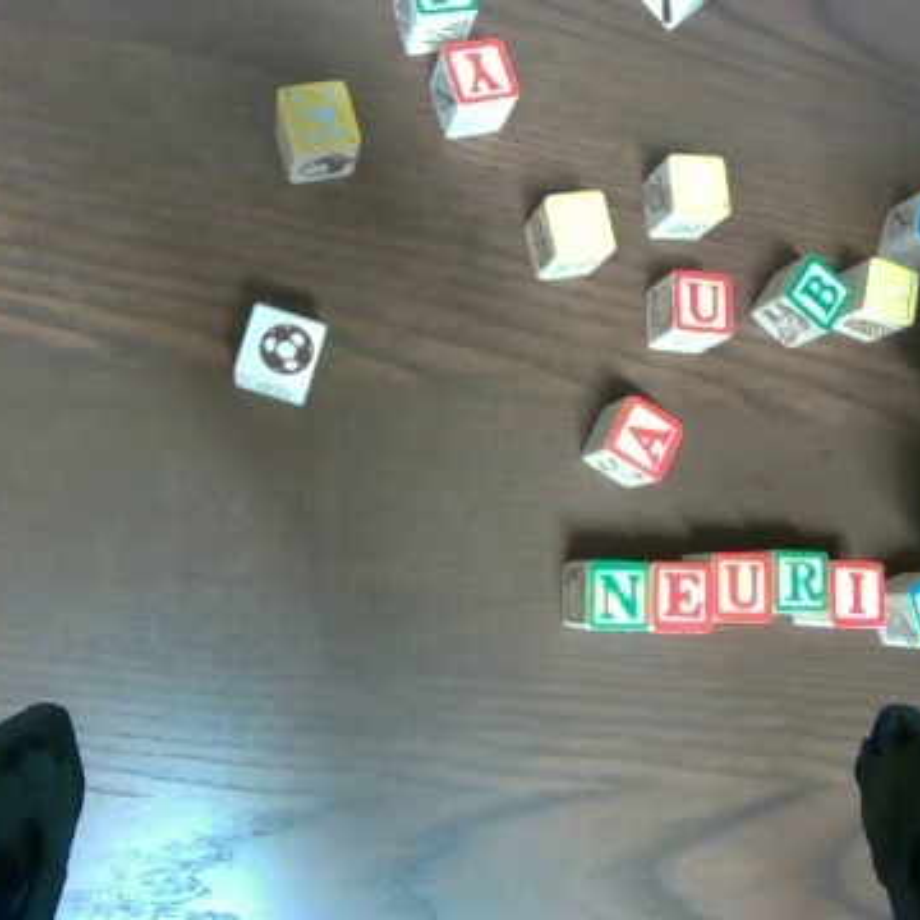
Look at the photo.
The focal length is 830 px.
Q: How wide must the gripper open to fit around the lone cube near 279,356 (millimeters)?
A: 30 mm.
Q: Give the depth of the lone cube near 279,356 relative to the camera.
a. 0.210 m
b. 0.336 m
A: b
